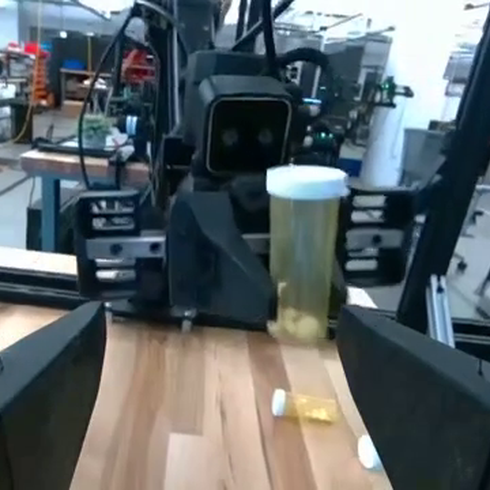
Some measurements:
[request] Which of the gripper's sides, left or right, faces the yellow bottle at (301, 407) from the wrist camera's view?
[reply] Right.
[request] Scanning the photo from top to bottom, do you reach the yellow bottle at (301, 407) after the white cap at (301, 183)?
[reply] Yes.
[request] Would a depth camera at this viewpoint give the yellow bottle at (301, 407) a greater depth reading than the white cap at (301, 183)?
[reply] Yes.
